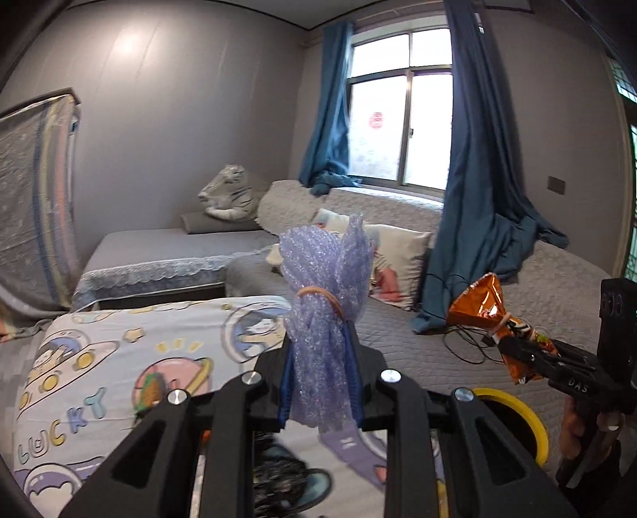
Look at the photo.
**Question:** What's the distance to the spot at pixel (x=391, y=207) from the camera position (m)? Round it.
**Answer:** It's 1.38 meters away.

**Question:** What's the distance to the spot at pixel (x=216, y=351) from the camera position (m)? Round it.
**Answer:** It's 0.45 meters away.

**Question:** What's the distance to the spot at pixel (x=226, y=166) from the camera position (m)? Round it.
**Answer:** It's 1.87 meters away.

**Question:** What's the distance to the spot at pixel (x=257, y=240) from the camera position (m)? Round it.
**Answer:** It's 1.85 meters away.

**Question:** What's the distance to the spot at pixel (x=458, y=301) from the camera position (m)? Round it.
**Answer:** It's 0.20 meters away.

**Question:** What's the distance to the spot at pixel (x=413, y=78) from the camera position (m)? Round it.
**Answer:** It's 1.43 meters away.

